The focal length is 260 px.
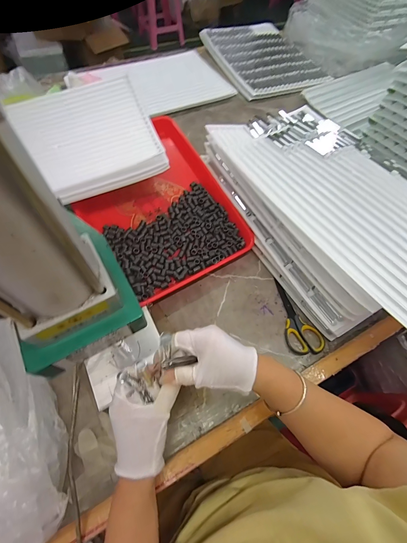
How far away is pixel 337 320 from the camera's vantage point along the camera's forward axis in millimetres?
454

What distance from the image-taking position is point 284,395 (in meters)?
0.320

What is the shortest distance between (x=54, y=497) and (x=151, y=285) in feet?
1.069

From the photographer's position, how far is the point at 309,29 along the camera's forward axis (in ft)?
3.476

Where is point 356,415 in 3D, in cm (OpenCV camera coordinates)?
(19.6, 18.5, 33.6)

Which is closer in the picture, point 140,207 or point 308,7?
point 140,207

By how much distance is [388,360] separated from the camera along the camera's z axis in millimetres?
839

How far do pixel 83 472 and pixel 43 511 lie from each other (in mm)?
134

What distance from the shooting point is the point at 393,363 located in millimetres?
828

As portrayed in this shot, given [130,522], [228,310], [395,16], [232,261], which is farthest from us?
[395,16]

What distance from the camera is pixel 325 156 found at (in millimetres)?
535

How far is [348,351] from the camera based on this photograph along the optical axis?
1.496 feet

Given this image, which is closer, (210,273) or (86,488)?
(86,488)

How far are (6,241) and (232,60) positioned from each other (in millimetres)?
1192

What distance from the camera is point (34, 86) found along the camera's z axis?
2.409ft

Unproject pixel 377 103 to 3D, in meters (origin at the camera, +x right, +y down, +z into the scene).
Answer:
(0.404, -0.390, 0.610)

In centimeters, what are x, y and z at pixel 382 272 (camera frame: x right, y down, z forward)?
(26.4, 0.1, 38.8)

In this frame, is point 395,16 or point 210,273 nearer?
point 210,273

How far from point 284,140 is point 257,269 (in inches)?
11.33

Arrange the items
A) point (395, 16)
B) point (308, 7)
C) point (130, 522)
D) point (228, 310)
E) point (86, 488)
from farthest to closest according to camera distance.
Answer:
point (308, 7) > point (395, 16) > point (228, 310) > point (86, 488) > point (130, 522)

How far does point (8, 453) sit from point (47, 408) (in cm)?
11.6

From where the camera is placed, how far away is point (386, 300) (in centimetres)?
36.3

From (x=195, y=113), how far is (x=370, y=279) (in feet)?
2.611
